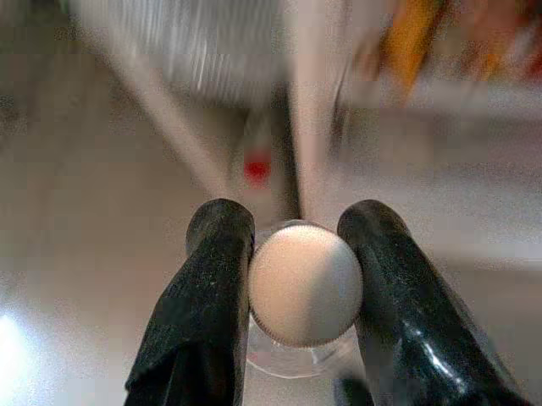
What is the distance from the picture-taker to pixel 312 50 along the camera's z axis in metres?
0.212

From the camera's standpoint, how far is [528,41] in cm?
38.6

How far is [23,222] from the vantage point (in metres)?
0.886

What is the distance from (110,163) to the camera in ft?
2.966

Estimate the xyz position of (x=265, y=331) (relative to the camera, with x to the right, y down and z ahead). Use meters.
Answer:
(-0.002, 0.029, 0.076)

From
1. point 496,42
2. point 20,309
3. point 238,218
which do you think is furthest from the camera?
point 20,309

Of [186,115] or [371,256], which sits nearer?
[371,256]

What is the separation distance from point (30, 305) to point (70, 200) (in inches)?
10.37

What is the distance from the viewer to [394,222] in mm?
84

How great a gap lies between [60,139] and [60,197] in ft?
0.593

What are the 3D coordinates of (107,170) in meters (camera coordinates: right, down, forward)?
(-0.432, -0.079, 0.898)

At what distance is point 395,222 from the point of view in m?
0.084

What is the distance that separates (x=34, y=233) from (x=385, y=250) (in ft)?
3.343

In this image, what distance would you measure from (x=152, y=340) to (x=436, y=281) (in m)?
0.052

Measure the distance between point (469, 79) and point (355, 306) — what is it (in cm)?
43.3

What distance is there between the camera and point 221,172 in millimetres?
531

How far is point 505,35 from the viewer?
38.6 cm

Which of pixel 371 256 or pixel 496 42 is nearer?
pixel 371 256

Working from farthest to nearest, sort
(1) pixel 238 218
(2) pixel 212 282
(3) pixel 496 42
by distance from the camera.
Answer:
(3) pixel 496 42 → (1) pixel 238 218 → (2) pixel 212 282

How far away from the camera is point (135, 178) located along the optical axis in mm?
877

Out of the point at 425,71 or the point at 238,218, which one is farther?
the point at 425,71

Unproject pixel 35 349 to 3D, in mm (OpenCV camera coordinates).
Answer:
(-535, 334, 772)

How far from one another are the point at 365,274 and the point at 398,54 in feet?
1.301
